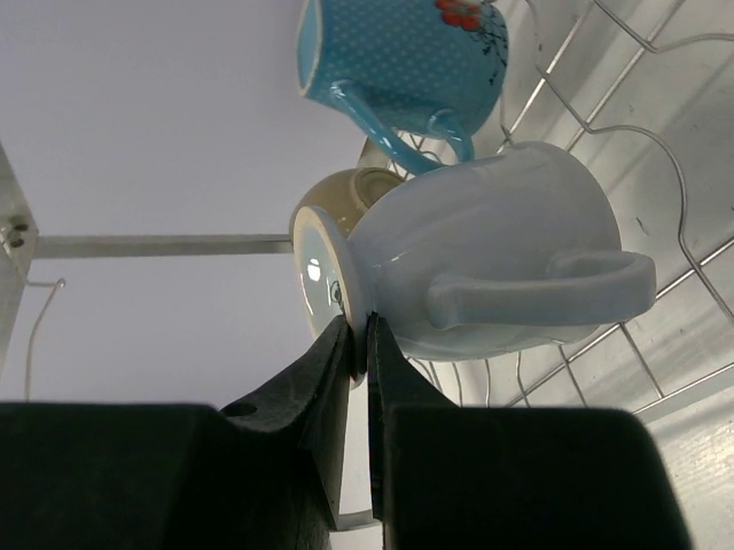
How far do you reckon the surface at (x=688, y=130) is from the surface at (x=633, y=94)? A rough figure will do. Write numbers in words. four centimetres
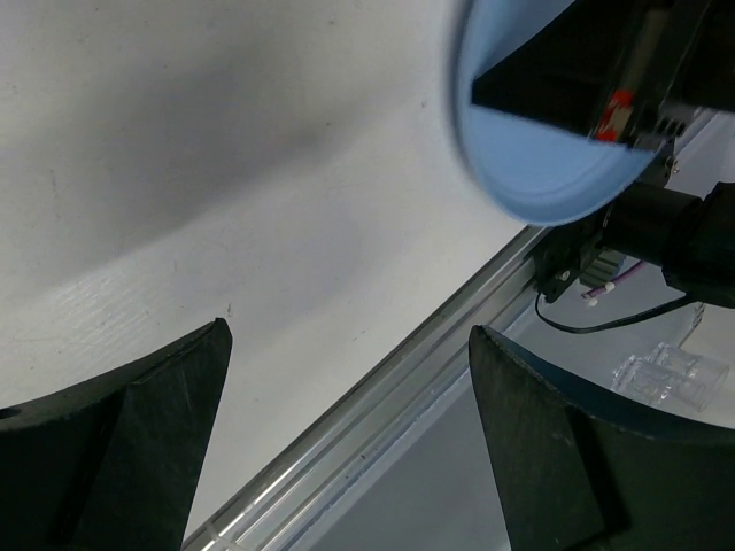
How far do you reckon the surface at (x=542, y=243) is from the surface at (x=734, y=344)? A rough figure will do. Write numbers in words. seventy-one centimetres
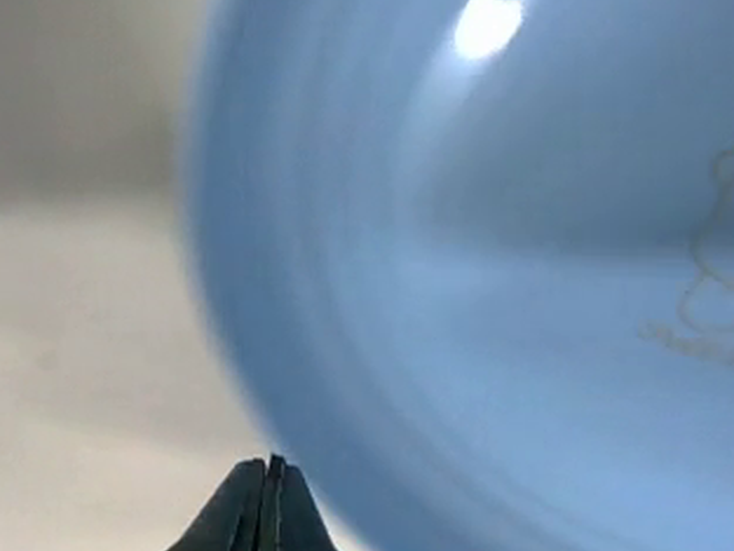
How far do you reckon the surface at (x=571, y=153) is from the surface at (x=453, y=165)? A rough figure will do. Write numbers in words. two centimetres
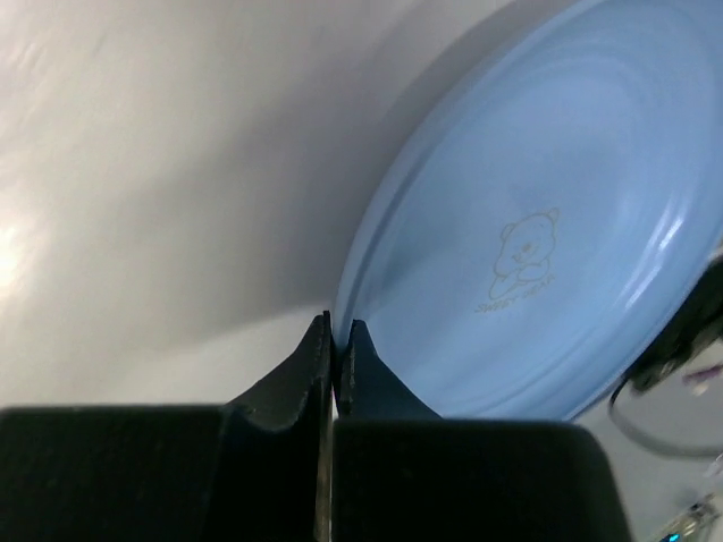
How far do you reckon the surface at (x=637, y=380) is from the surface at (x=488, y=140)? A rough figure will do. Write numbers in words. twenty-three centimetres
